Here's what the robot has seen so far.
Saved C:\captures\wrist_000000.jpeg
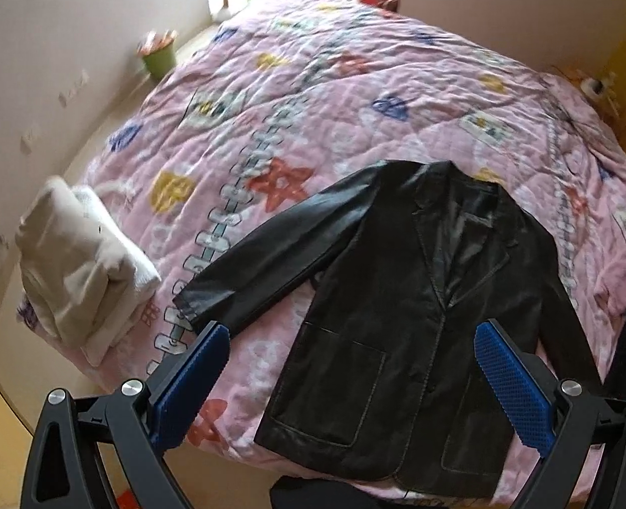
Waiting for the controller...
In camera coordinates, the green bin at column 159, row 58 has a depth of 145.5 cm.
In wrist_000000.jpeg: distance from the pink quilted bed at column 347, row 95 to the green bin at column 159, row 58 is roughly 141.9 cm
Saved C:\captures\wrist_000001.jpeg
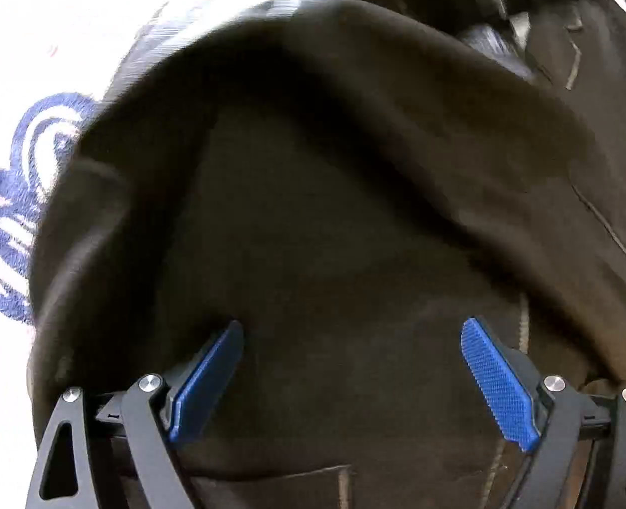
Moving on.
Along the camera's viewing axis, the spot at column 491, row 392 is 8.2 cm out.
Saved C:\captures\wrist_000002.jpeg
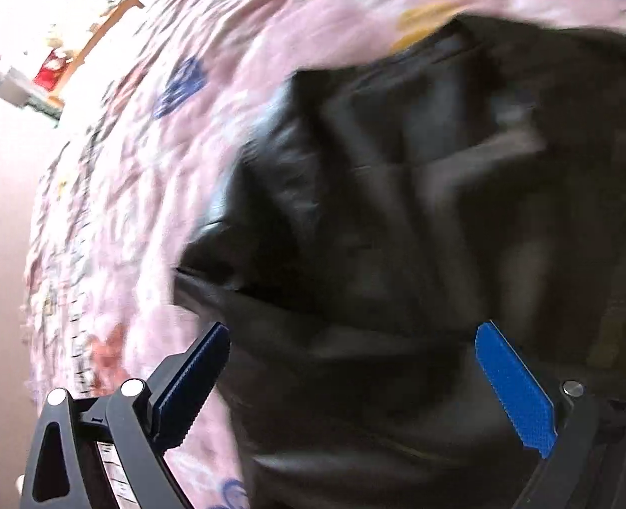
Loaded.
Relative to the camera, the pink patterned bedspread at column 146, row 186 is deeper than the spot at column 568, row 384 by 34.2 cm.
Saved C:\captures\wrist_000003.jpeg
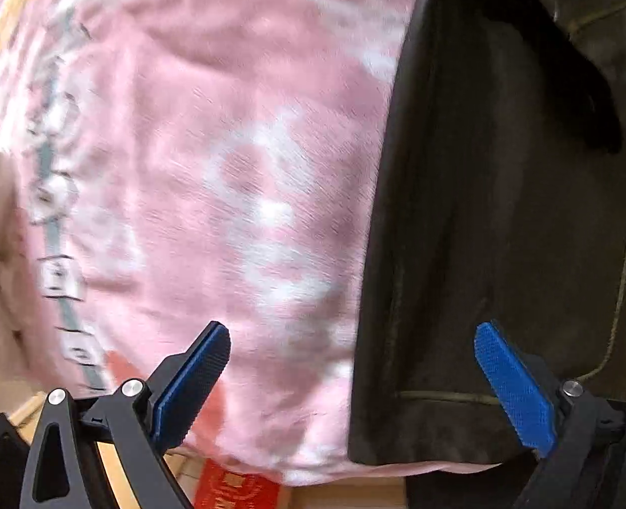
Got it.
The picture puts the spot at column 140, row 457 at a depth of 4.4 cm.
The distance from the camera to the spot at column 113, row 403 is 5.9 cm.
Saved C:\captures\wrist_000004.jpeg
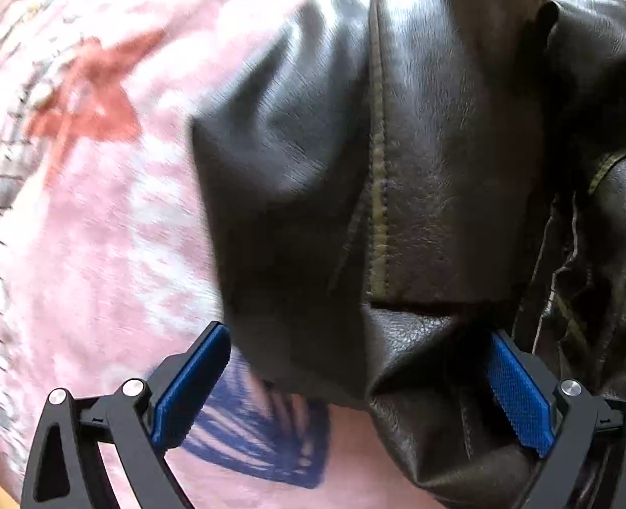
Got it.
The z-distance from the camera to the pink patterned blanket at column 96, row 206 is 17.7 cm.
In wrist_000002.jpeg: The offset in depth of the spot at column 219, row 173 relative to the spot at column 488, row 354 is 23.7 cm.
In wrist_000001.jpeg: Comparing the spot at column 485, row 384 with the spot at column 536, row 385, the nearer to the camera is the spot at column 536, row 385.
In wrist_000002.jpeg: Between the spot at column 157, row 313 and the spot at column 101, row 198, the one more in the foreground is the spot at column 157, row 313.
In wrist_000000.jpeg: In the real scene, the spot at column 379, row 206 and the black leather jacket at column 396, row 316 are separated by 25.0 cm, point to point.
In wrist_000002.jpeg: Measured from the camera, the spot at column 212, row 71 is 39.0 cm away.
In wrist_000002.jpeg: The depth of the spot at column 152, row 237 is 37.1 cm.
